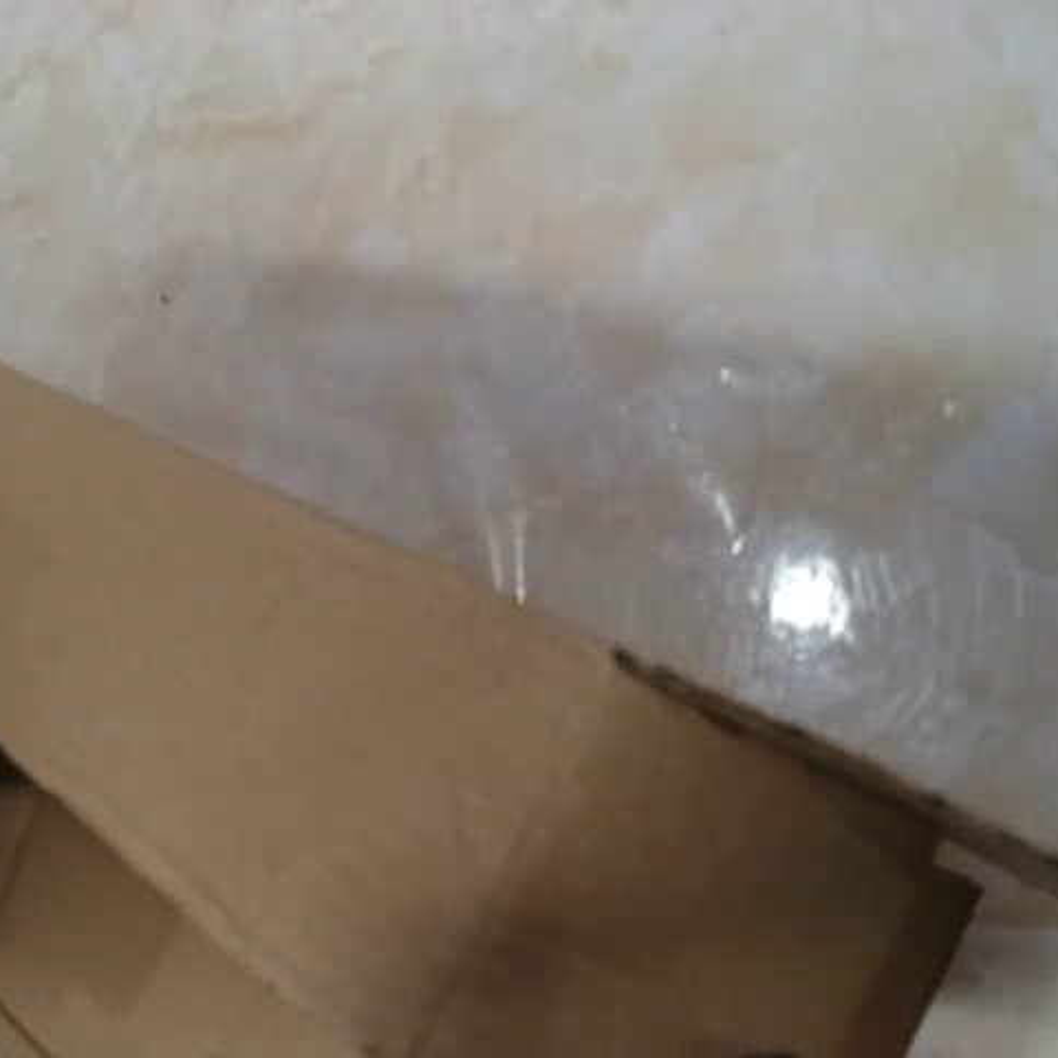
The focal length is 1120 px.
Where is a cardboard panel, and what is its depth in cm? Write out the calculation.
Pixel: (342, 750)
Edges: (249, 966), (458, 583)
Size in pixels = √((458 - 249)² + (966 - 583)²) = 436 px
Physical size ≈ 4.6 cm
Distance from the camera = focal length · physical size / size in pixels = 1120 · 4.6 / 436 = 11.8 cm
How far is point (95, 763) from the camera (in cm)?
13.0
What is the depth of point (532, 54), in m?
0.269
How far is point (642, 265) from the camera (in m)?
0.240
